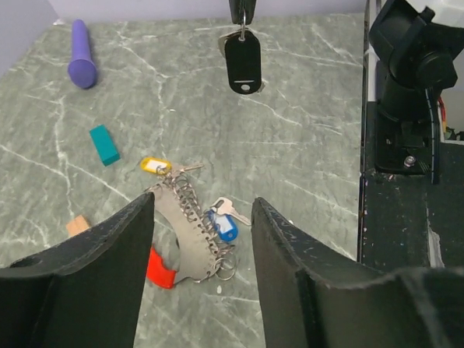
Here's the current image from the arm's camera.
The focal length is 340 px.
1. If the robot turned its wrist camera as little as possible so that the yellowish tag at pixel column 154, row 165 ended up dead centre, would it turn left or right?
left
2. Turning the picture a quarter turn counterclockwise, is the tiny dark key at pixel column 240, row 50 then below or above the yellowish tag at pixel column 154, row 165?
above
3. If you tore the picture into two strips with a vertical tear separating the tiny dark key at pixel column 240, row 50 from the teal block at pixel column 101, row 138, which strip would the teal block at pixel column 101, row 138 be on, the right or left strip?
left
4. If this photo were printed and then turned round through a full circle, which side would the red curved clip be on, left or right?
left
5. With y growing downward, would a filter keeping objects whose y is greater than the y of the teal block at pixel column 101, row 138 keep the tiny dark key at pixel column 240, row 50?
no
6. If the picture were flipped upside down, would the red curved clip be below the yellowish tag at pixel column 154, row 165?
no
